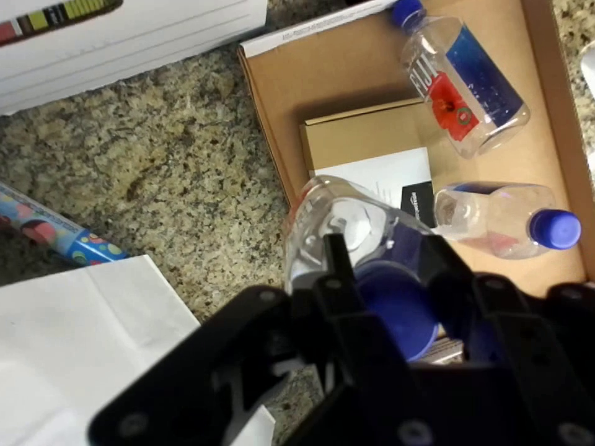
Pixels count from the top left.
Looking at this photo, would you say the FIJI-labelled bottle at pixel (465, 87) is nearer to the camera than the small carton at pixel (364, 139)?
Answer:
Yes
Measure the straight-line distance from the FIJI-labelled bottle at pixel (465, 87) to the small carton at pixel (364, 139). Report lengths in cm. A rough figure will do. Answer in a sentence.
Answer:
The distance separating the FIJI-labelled bottle at pixel (465, 87) and the small carton at pixel (364, 139) is roughly 11 cm.
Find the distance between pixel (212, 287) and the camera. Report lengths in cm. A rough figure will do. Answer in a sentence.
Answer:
The range from the camera to pixel (212, 287) is 53 cm.
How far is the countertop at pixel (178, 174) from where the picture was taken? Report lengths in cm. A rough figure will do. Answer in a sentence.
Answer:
Seen from the camera, the countertop at pixel (178, 174) lies at a depth of 51 cm.
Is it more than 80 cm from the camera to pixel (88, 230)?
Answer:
No
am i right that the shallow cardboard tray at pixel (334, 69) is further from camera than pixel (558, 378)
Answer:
Yes
